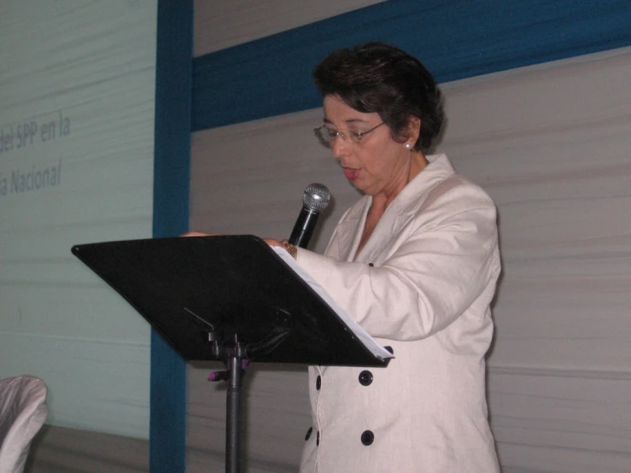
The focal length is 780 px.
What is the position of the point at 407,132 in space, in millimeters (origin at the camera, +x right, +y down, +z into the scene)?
(210, -236, 1781)

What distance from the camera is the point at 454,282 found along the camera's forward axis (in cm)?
148

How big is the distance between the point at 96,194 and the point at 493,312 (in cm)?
211

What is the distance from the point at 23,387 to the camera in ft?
5.76

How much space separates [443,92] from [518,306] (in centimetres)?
73

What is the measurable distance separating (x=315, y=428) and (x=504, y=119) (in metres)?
1.16

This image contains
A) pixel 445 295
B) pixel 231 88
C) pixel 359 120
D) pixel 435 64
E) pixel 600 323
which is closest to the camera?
pixel 445 295

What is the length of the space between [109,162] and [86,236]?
0.37m

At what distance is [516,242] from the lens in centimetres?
232

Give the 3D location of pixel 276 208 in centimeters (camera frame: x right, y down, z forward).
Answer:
(-15, -11, 307)

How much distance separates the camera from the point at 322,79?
1751 mm

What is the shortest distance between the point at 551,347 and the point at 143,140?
2.14 meters

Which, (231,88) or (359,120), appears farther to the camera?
(231,88)

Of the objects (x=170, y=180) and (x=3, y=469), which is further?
(x=170, y=180)

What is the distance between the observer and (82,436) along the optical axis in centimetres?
370

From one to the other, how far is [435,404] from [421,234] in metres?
0.34

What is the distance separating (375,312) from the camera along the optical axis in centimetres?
137

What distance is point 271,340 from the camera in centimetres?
132

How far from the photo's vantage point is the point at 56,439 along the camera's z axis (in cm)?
382

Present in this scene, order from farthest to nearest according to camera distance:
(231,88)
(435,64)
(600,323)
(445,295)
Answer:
1. (231,88)
2. (435,64)
3. (600,323)
4. (445,295)

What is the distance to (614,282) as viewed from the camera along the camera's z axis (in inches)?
82.6

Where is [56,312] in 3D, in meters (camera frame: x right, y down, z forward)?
(-1.25, 0.37, 3.79)

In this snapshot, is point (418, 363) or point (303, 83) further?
point (303, 83)
